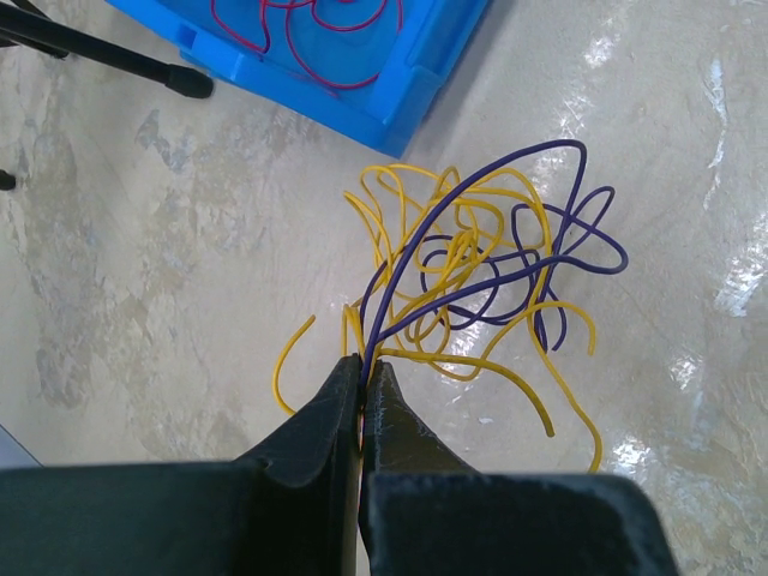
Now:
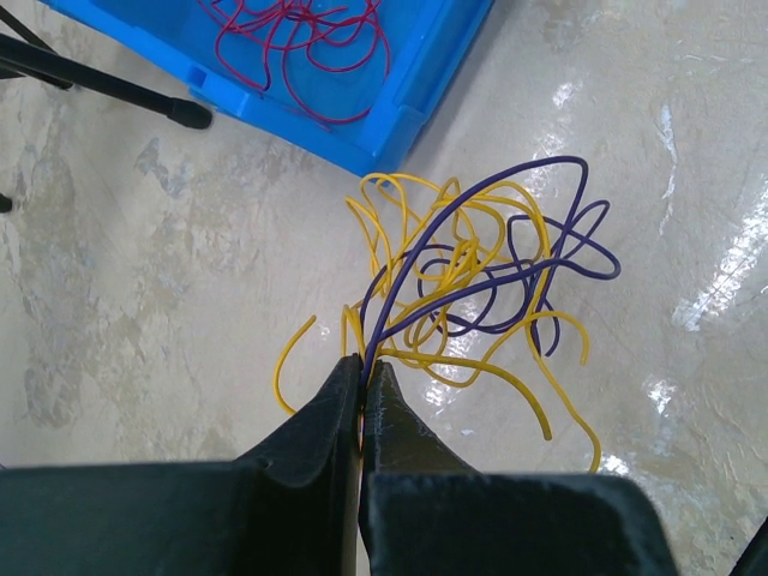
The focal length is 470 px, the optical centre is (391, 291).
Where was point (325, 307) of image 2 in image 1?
[335, 288]
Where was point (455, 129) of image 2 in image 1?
[474, 93]
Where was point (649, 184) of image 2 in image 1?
[694, 152]
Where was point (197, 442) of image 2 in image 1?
[207, 424]
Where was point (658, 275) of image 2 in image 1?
[700, 254]
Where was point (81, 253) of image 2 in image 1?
[85, 232]
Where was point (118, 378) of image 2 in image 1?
[127, 359]
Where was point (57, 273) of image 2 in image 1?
[62, 252]
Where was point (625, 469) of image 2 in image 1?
[657, 464]
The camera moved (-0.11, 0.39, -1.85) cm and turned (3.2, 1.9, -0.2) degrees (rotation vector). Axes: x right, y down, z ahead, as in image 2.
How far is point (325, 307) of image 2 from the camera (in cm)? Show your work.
Match in image 1: (335, 288)
Lens distortion: small
Corrected for the turn = (335, 288) rotated by (-3.2, -1.9, 0.2) degrees = (319, 314)
Disparity in y = 314 - 307 = 7 px, too small to triangulate
Depth ≈ 31.2 cm
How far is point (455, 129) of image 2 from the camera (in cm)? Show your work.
Match in image 1: (474, 93)
Lens distortion: small
Corrected for the turn = (474, 93) rotated by (-3.2, -1.9, 0.2) degrees = (457, 124)
Disparity in y = 124 - 129 = -5 px, too small to triangulate
Depth ≈ 27.2 cm
